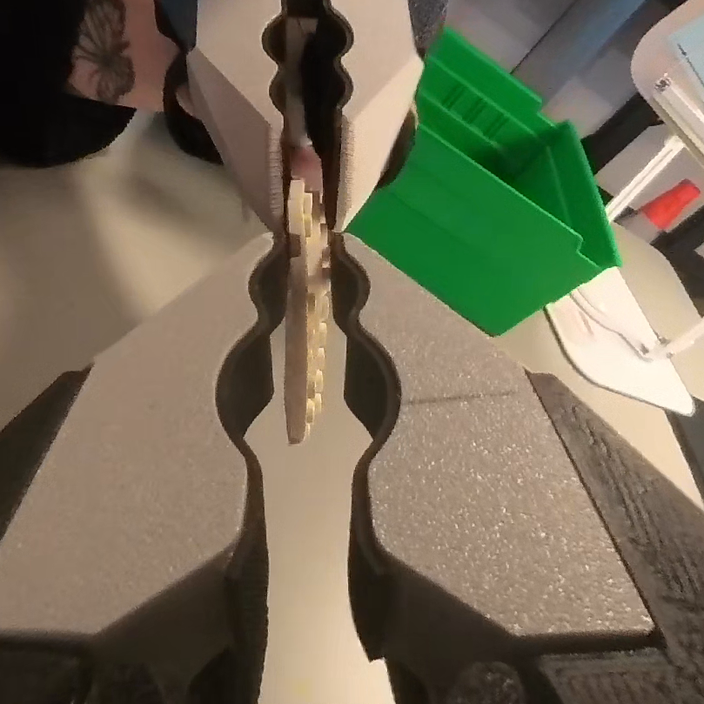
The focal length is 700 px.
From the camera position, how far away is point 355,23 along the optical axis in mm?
196

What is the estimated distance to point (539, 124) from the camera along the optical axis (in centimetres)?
59.9

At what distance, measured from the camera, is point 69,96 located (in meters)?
0.321

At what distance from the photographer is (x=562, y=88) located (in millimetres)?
2625

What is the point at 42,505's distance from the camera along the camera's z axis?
76 millimetres

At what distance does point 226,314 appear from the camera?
0.350 feet

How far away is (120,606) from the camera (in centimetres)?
6.7
